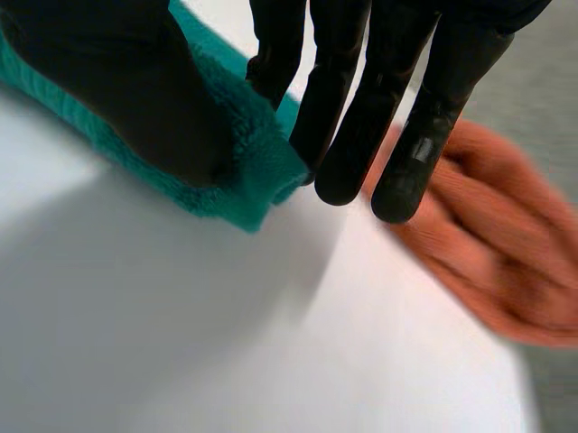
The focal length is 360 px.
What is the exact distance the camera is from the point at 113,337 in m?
0.112

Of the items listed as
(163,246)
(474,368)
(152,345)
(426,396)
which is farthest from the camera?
(474,368)

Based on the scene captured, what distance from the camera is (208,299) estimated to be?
0.139 m

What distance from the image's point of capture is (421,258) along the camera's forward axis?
0.822ft

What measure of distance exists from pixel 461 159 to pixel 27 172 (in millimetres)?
219

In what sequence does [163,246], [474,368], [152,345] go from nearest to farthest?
[152,345]
[163,246]
[474,368]

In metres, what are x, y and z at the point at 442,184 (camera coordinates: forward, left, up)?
(0.217, -0.096, 0.018)

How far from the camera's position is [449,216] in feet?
0.741

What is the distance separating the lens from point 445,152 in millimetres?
218

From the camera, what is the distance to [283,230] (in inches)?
7.41

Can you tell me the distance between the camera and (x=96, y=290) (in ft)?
0.383

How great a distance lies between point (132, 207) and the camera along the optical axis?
142 mm

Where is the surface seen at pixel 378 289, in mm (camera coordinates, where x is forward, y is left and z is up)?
(208, -54, -44)

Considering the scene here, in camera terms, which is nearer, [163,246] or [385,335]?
[163,246]

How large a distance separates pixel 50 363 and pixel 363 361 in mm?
128

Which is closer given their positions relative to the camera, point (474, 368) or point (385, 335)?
point (385, 335)

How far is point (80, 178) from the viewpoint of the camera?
13.6 centimetres

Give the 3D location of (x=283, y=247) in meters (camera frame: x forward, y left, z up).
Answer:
(0.180, 0.001, -0.017)

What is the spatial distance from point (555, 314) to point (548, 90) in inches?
17.86

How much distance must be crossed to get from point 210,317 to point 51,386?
0.054 m

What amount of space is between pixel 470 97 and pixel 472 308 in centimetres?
44.1

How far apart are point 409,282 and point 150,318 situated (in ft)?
0.550

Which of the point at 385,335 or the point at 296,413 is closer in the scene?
the point at 296,413
